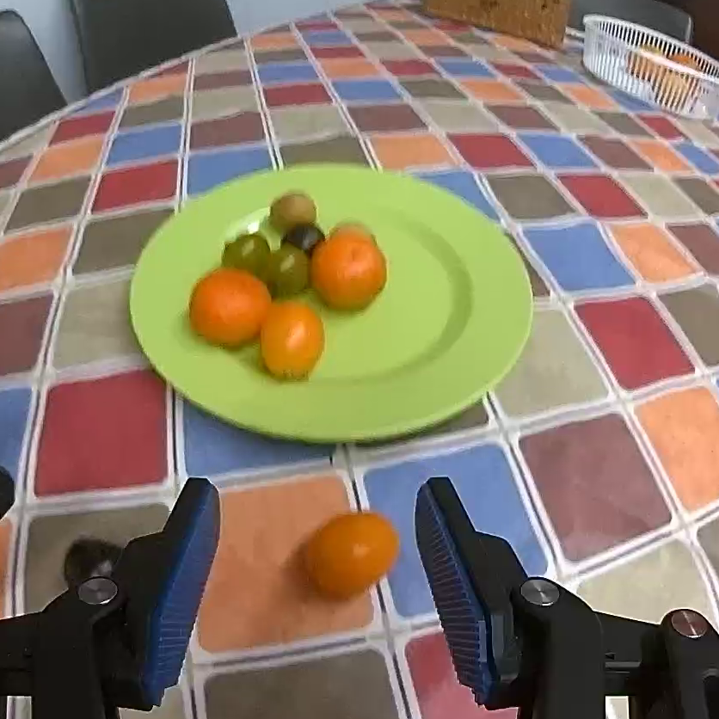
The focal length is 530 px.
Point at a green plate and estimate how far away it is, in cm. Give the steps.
Location: (407, 362)
Endpoints: (130, 304), (531, 304)
Size in pixels = 531 − 130 = 401 px
Physical size ≈ 21.4 cm
Distance = focal length × physical size / size in pixels = 530 × 21.4 / 401 = 28.3 cm
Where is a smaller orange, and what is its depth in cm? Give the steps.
Location: (230, 304)
Endpoints: (191, 292), (263, 321)
Size in pixels = √((263 − 191)² + (321 − 292)²) = 78 px
Physical size ≈ 3.8 cm
Distance = focal length × physical size / size in pixels = 530 × 3.8 / 78 = 25.8 cm
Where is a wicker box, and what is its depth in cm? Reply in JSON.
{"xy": [513, 5], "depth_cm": 70.6}
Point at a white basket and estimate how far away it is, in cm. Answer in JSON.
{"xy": [627, 55], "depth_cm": 56.2}
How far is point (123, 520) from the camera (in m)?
0.208
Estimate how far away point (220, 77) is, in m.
0.556
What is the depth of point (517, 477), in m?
0.223
